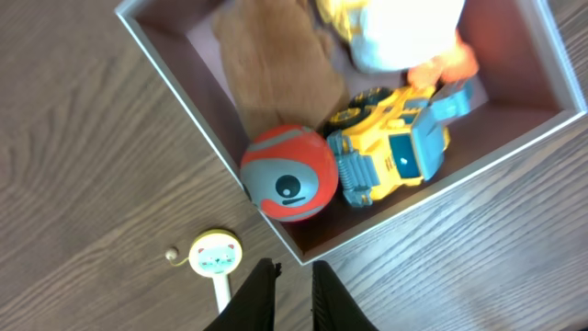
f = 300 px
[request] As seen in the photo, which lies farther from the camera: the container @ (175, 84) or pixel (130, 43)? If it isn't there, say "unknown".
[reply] Pixel (130, 43)
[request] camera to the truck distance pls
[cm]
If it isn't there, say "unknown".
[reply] 18.3 cm
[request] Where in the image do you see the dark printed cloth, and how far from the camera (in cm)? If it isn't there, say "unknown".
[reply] unknown
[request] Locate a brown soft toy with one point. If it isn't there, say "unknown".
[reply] (277, 74)
